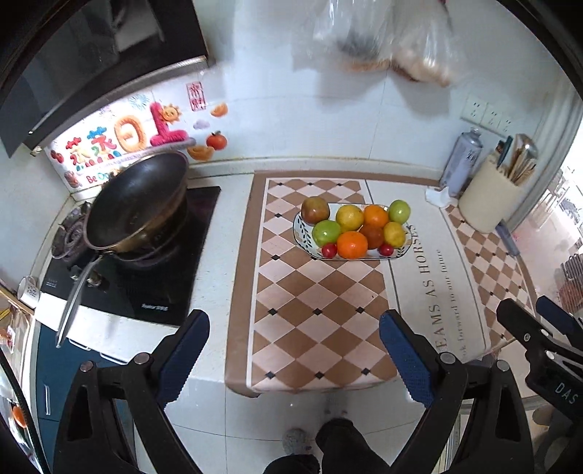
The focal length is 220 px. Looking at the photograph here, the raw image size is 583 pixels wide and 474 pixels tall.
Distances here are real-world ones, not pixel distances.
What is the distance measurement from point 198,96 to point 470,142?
750 millimetres

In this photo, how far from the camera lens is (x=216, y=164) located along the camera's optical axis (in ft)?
2.00

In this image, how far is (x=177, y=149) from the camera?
56.0 cm

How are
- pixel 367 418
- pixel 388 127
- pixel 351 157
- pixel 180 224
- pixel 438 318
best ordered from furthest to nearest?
1. pixel 367 418
2. pixel 351 157
3. pixel 388 127
4. pixel 180 224
5. pixel 438 318

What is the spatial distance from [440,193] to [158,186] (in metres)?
0.82

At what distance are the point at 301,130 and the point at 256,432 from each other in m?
1.27

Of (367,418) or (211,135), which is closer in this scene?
(211,135)

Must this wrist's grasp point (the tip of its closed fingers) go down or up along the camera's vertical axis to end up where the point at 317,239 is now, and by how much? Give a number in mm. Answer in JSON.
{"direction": "up", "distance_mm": 52}

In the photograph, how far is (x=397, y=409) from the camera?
2.785 feet

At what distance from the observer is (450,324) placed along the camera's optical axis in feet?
1.22

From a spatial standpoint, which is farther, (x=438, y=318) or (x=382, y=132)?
(x=382, y=132)

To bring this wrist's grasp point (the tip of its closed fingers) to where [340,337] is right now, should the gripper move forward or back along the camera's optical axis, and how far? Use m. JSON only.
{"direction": "forward", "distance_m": 0.245}

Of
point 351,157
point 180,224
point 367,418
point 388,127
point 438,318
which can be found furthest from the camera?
point 367,418

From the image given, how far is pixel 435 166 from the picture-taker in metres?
0.60

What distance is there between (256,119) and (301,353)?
549 millimetres

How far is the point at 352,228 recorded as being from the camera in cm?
46.4

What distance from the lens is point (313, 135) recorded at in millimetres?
553

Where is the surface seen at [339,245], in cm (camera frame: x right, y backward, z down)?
(9.0, -42.3, -0.3)

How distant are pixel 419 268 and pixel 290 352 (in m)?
0.34

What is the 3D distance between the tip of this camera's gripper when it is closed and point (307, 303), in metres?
0.29

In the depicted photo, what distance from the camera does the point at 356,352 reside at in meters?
0.36

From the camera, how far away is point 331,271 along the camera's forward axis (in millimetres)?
454

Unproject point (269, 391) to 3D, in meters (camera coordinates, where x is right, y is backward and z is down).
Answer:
(-0.043, -0.343, 0.260)

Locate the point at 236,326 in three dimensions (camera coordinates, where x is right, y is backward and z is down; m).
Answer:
(-0.105, -0.389, 0.147)

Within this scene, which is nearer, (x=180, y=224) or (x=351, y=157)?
(x=180, y=224)

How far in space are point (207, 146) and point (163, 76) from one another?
0.27 metres

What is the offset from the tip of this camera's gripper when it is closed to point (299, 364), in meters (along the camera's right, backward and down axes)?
(0.011, -0.219, 0.167)
